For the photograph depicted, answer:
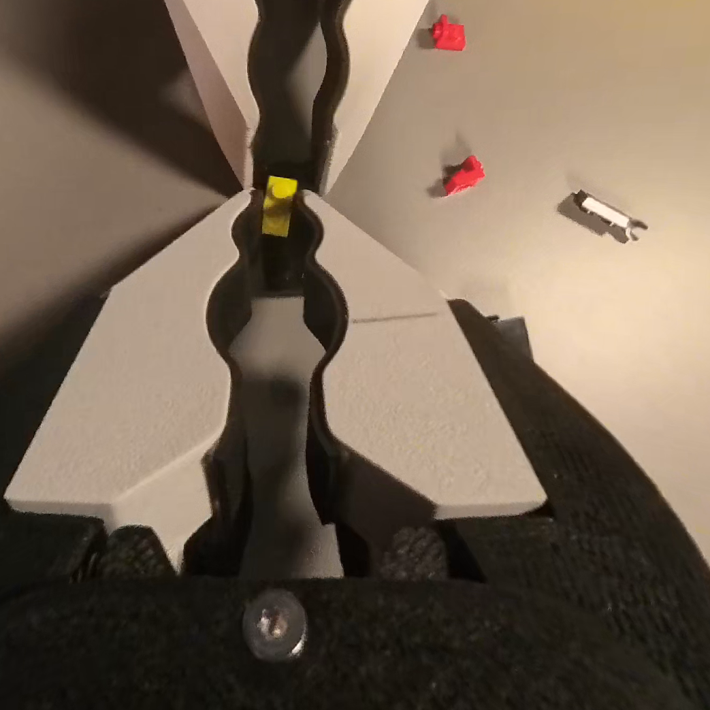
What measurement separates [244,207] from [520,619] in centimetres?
8.9

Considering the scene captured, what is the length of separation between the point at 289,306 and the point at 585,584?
0.347 ft

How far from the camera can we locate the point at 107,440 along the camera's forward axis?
0.07m

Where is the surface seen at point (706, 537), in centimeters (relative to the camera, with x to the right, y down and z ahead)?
(9.5, 4.6, 18.2)

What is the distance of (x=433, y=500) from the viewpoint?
71 millimetres

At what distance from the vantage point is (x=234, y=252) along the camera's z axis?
0.10 meters

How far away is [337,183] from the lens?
0.16 m

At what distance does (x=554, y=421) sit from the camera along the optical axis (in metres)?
0.08

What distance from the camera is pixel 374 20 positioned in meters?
0.12

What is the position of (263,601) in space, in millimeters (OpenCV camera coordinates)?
(-10, 22, 58)

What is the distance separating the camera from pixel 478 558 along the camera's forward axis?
67mm

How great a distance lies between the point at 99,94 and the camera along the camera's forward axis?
144 mm

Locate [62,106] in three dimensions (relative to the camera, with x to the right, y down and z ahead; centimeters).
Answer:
(-8.7, -7.4, 14.2)

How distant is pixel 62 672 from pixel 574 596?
0.05 metres

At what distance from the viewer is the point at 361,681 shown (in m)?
0.05

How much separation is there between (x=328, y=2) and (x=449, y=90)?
58mm
